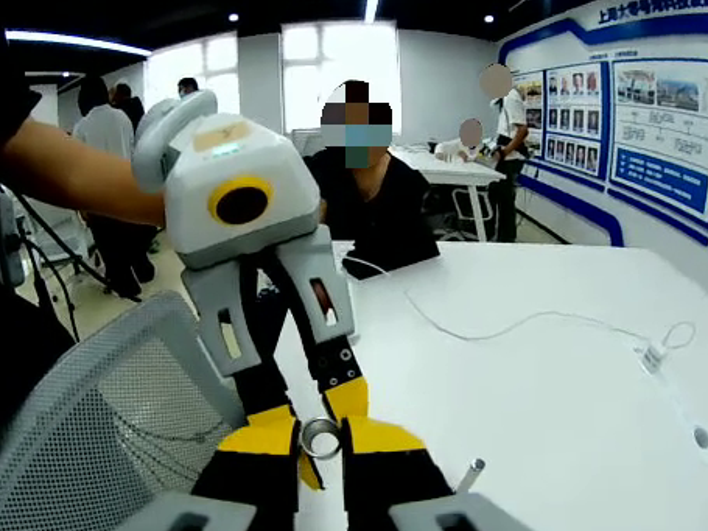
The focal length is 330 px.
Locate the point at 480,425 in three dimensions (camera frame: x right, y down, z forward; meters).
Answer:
(0.141, 0.174, 0.311)

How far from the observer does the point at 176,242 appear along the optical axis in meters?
0.135

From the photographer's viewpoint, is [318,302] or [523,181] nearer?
[318,302]

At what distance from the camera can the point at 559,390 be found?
0.345 m

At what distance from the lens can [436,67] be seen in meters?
3.923

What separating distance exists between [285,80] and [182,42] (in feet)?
6.156

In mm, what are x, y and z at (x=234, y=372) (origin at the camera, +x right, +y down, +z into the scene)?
(-57, 52, 145)

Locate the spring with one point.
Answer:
(321,436)

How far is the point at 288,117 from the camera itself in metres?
4.254

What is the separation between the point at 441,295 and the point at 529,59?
4031mm

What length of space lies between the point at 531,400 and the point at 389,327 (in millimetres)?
235

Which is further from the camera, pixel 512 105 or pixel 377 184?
pixel 512 105

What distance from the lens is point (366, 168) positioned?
881mm

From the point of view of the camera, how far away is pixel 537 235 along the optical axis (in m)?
3.230

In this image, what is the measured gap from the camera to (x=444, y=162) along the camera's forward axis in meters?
2.477

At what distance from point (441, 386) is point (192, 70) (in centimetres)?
531.3

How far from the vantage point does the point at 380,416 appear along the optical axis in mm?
330

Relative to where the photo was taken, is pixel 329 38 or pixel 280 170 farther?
pixel 329 38
